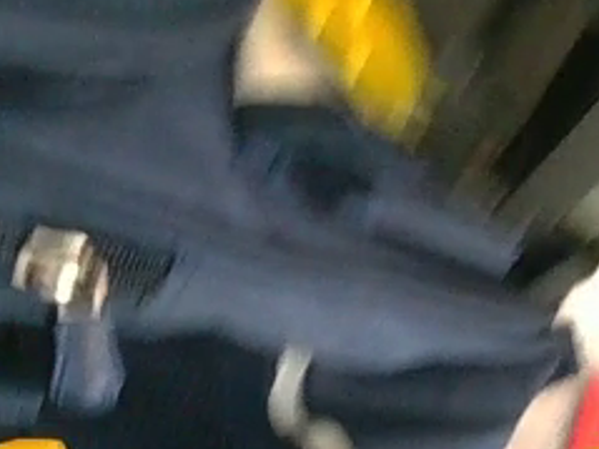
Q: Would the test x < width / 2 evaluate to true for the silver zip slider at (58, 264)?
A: yes
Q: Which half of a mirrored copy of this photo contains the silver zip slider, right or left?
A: right
